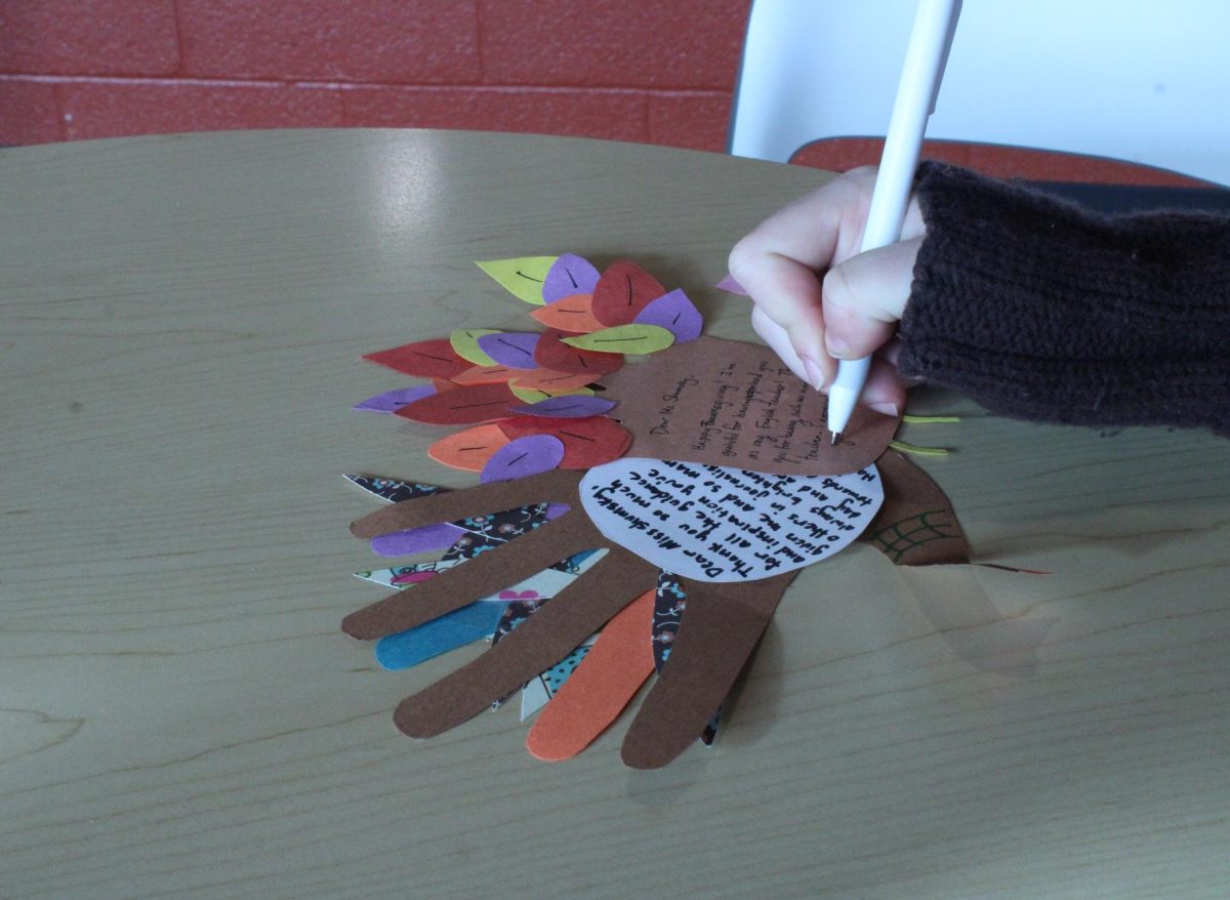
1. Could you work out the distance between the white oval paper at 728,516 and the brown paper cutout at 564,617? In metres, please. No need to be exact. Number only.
0.08
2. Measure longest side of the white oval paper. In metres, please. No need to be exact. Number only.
0.10
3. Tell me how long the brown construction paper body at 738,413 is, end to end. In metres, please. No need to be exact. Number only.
0.11
